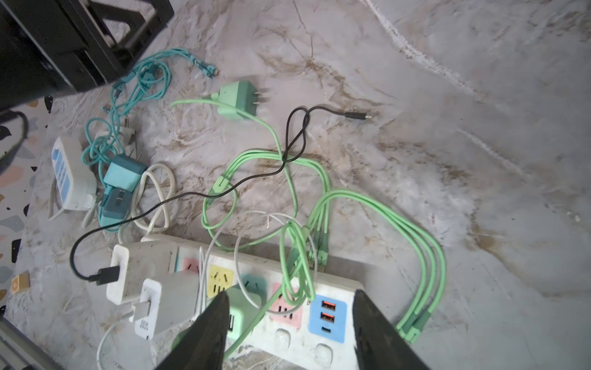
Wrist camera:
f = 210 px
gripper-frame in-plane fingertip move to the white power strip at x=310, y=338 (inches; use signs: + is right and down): (0.7, 4.9)
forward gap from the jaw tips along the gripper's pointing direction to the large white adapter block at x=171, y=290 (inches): 3.2
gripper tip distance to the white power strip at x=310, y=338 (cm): 13.6
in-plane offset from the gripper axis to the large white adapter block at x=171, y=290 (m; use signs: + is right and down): (-0.125, 0.100)
